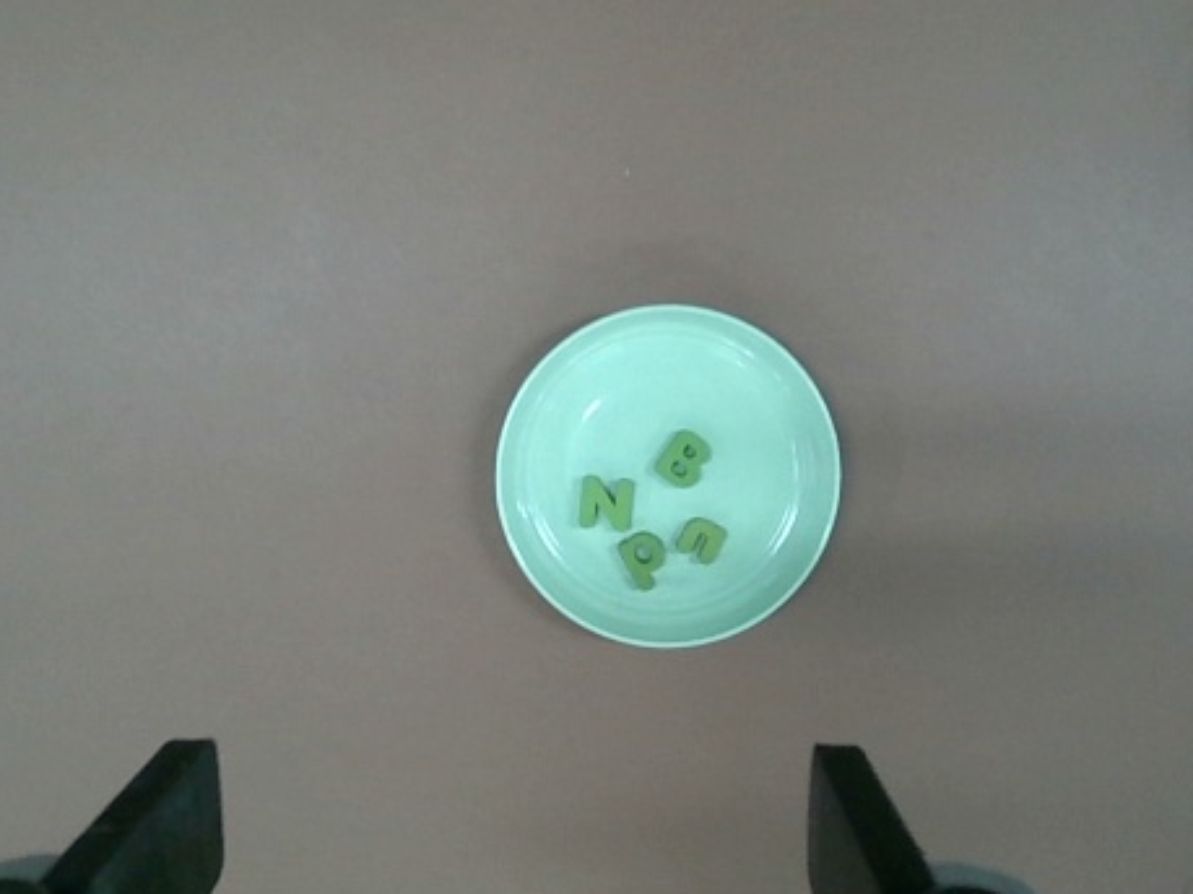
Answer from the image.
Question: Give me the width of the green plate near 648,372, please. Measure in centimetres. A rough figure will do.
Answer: roughly 20 cm

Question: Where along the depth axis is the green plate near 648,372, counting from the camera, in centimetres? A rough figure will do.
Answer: roughly 60 cm

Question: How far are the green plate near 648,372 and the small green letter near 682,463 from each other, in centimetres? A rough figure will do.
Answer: roughly 6 cm

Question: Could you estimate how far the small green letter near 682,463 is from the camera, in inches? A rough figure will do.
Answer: roughly 24 in

